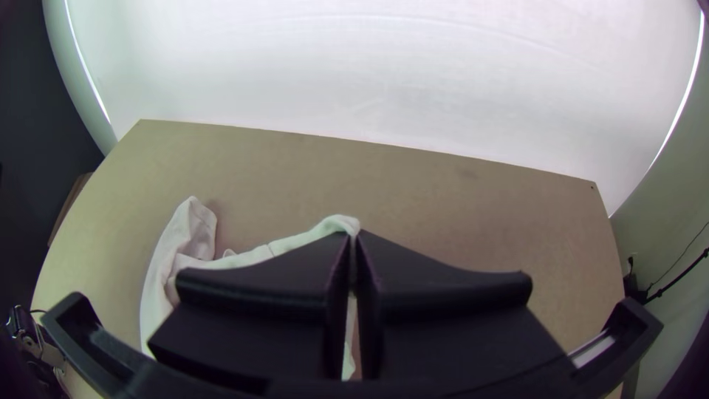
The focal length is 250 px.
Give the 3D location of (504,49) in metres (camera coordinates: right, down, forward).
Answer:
(0.220, -0.173, 0.293)

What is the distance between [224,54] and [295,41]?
0.154 m

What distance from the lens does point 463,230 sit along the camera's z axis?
0.308 metres

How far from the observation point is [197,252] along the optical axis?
274 mm

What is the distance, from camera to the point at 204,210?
13.05 inches

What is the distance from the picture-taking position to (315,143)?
0.441 metres

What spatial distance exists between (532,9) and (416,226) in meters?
0.351

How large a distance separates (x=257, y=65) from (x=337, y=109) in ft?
0.554

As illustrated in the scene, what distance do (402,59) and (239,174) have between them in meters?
0.320

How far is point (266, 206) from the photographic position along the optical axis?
35.1 cm

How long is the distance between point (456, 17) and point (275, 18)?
0.897ft

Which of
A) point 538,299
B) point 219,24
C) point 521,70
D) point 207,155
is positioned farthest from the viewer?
point 207,155

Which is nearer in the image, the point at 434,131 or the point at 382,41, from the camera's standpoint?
the point at 382,41

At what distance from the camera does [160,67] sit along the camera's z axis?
446 millimetres

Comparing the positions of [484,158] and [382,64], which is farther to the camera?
[484,158]

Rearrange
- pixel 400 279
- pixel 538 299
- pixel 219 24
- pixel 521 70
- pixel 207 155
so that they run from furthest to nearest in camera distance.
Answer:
pixel 207 155
pixel 219 24
pixel 521 70
pixel 538 299
pixel 400 279

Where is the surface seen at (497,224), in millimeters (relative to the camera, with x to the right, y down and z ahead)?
(202, 78, 309)

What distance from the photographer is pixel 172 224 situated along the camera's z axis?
0.981 ft

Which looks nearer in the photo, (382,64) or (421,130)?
(382,64)

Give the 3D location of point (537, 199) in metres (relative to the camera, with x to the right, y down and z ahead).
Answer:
(0.297, 0.050, 0.330)

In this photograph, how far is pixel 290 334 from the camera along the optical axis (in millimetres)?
35

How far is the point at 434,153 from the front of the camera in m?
0.411

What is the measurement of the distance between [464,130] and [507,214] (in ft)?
0.528
